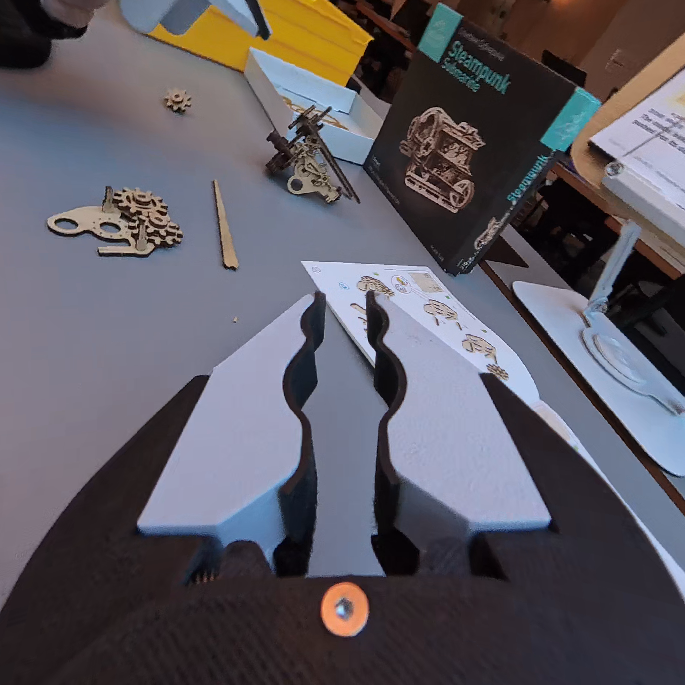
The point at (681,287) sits 106.1cm from the camera.
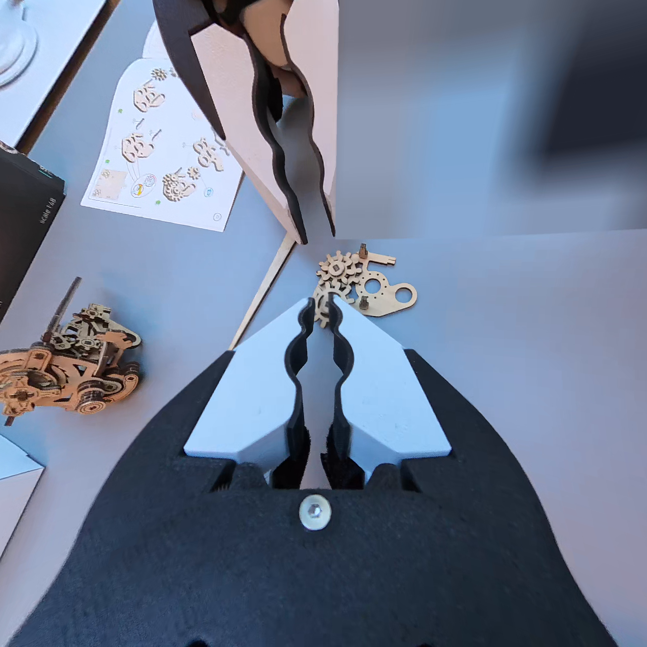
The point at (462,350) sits 15.9cm from the camera.
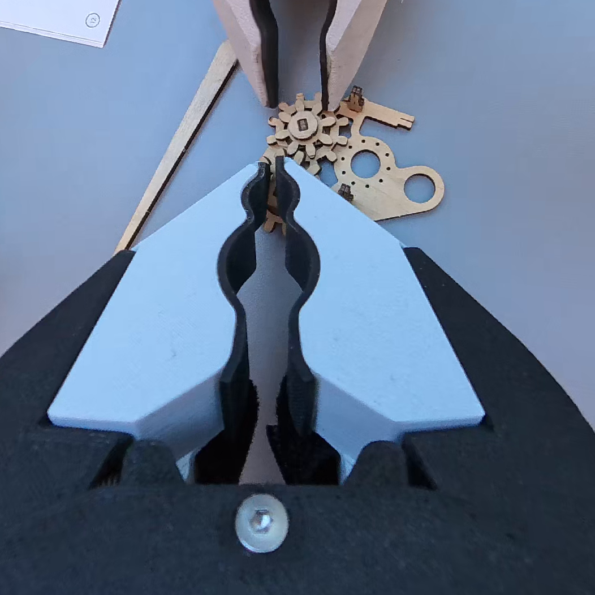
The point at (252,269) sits 11.1cm from the camera.
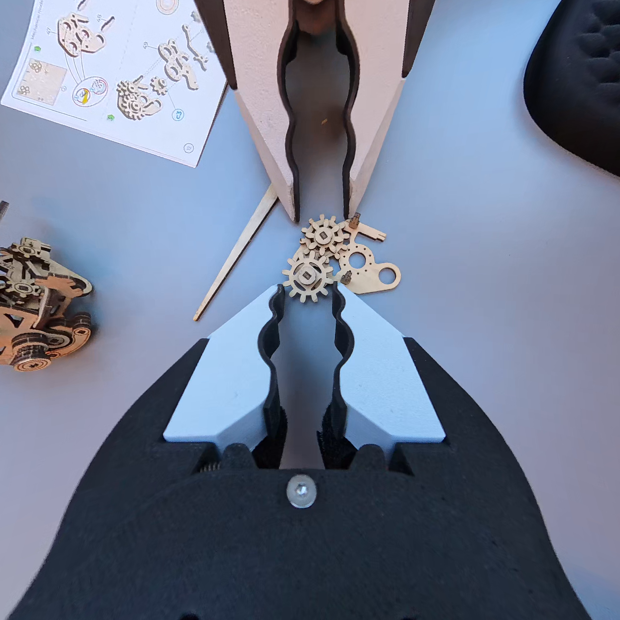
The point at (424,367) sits 8.2cm from the camera.
